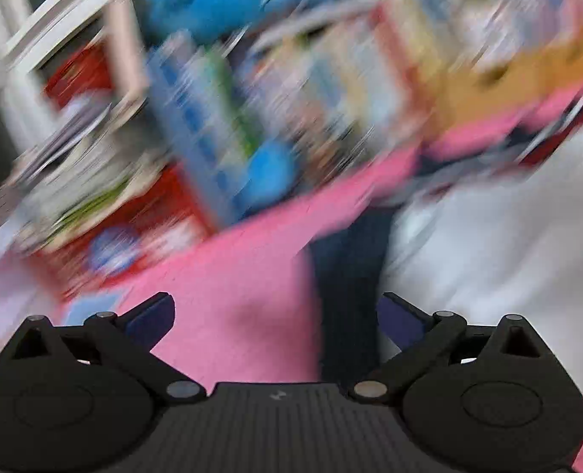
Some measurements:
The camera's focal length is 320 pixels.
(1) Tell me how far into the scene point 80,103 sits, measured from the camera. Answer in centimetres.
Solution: approximately 32.6 centimetres
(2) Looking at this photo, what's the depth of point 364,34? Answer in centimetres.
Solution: approximately 39.1 centimetres
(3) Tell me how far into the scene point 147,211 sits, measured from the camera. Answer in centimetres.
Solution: approximately 44.4 centimetres
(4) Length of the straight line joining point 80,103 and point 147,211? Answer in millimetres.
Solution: approximately 190 millimetres
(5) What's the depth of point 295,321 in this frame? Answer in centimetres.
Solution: approximately 27.7 centimetres
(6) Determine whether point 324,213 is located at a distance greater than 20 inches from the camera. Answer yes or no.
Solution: no
